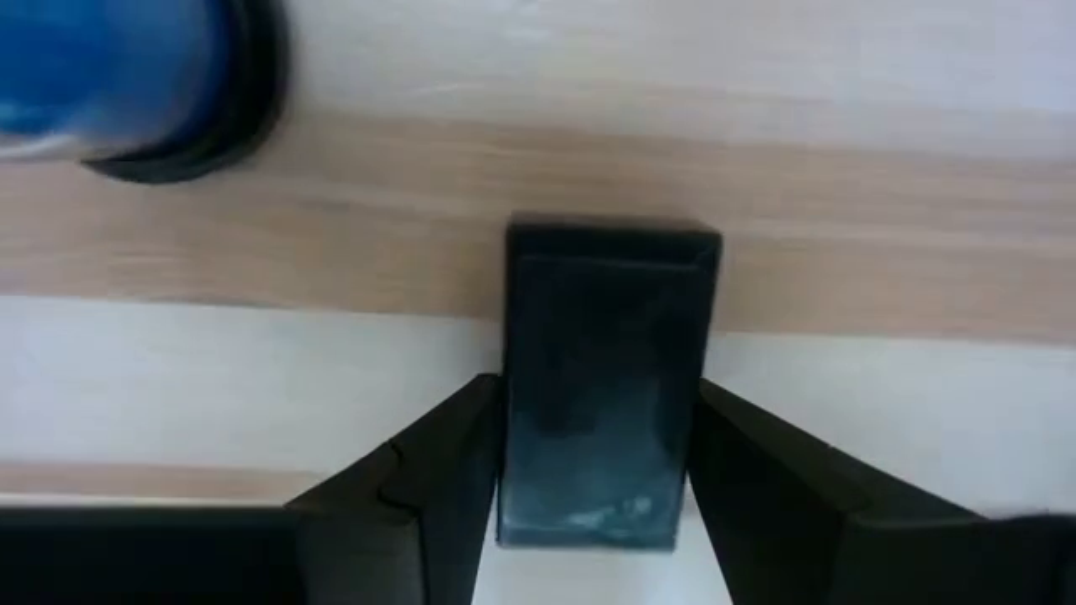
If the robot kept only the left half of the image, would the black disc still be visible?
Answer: yes
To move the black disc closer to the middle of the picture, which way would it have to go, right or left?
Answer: right
